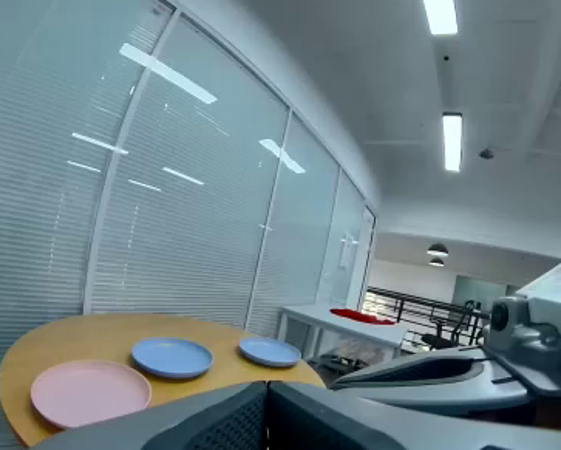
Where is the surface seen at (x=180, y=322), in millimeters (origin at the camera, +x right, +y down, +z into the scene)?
(-495, 468, 1015)

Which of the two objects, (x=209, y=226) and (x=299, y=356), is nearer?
(x=299, y=356)

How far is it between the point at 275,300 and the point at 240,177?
3.640 ft

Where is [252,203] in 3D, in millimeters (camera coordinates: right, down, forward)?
(-204, -163, 1740)

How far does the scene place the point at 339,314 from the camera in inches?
85.49

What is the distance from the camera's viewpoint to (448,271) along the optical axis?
4622 mm

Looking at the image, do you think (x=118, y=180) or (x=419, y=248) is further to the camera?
(x=419, y=248)

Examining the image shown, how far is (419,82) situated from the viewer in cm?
270.1

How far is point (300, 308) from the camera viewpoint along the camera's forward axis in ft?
7.086

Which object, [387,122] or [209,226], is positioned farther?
[387,122]

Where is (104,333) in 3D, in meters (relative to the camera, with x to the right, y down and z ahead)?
(-0.644, 0.371, 0.656)

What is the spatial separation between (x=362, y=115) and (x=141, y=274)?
392.6 cm

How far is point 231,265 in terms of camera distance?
1.583 m

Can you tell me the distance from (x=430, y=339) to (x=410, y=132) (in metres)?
3.488

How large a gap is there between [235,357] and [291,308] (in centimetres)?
137.9

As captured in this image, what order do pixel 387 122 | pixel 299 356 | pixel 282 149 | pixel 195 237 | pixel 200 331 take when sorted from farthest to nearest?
pixel 387 122 > pixel 282 149 > pixel 195 237 > pixel 200 331 > pixel 299 356

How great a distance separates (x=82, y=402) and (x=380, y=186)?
5261mm

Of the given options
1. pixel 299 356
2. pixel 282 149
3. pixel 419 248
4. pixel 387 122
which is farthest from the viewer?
pixel 419 248

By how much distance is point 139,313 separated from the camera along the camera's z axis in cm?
99.5

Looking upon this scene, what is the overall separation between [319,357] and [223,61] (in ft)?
10.684

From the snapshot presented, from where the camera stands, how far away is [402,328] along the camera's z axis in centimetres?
200.9

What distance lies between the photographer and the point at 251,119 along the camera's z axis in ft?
5.601

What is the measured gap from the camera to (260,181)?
5.916 ft
